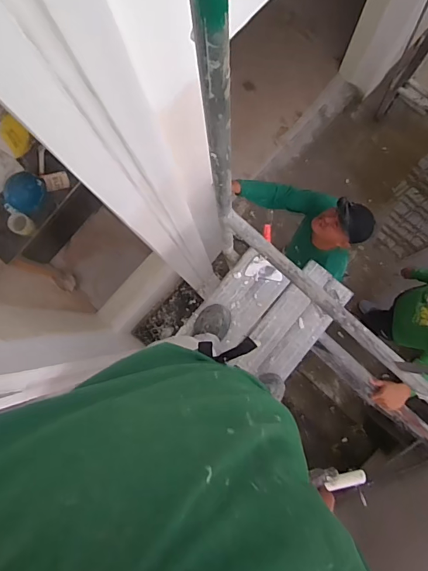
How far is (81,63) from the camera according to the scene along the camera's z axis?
62.8 cm

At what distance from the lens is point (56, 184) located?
8.596 feet

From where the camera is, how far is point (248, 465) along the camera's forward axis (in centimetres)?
32.9

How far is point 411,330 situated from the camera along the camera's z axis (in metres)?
2.16

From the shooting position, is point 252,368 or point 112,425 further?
point 252,368

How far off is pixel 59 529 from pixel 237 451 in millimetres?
161

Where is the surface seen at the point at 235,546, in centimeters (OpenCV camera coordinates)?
(1.3, 15.2, 24.1)

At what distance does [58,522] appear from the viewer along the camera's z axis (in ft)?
0.66

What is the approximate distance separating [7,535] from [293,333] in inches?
56.80

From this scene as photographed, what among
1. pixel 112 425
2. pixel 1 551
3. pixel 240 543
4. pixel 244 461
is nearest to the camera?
pixel 1 551

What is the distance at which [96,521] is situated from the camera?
0.21 m

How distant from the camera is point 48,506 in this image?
0.680ft

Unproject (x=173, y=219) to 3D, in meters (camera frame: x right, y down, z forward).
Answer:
(-0.159, -0.263, 1.636)

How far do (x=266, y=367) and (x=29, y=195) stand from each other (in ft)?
5.89

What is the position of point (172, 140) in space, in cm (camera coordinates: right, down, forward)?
(-12.0, -42.0, 120.0)

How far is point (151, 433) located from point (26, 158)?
2644 millimetres

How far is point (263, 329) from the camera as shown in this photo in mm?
1607

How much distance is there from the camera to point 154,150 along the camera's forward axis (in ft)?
3.39

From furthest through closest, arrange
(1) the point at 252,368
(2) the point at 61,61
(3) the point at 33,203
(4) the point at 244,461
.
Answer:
1. (3) the point at 33,203
2. (1) the point at 252,368
3. (2) the point at 61,61
4. (4) the point at 244,461

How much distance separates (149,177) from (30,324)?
111.7cm

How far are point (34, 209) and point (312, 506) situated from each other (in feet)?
8.33

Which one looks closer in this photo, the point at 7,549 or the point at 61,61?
the point at 7,549

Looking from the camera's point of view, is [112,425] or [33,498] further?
[112,425]
